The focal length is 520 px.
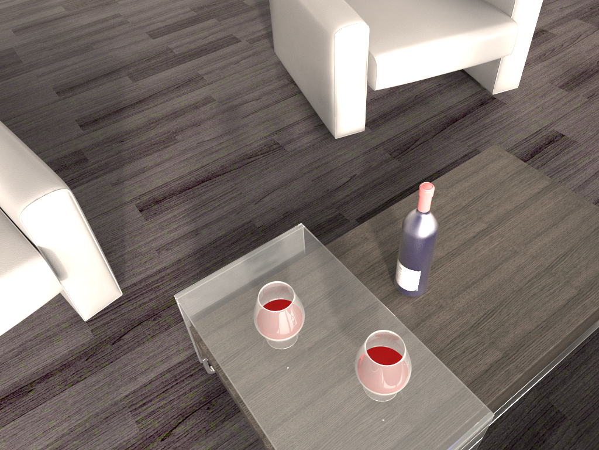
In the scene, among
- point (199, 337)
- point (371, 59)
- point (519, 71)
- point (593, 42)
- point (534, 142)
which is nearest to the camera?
point (199, 337)

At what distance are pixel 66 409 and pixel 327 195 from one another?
3.72 ft

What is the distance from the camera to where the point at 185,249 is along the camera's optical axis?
1876mm

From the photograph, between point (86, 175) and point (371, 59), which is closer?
point (371, 59)

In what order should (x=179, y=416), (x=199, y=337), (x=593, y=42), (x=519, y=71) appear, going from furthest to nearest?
(x=593, y=42) > (x=519, y=71) > (x=179, y=416) > (x=199, y=337)

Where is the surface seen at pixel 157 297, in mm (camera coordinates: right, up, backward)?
(-477, -309, -1736)

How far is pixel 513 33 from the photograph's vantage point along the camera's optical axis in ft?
6.89

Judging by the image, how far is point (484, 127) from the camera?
2.28m

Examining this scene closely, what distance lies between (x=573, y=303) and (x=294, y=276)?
730 mm

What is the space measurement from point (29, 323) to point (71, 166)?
786 mm

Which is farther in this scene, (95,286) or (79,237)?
(95,286)

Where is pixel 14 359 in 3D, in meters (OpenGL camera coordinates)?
(-0.88, -0.48, -1.60)

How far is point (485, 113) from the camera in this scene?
2.35 m

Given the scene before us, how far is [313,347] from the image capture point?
1188mm

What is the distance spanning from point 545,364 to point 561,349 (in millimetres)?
61

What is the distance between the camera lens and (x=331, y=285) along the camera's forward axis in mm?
1308

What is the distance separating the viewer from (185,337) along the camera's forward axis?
1.62m

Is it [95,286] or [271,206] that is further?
[271,206]

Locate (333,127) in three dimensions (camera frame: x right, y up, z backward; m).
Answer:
(0.14, 0.33, -2.20)

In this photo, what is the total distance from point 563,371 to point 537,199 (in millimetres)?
509

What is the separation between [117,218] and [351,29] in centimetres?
114

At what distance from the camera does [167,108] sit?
8.26 ft

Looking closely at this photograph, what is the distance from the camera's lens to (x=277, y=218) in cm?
196
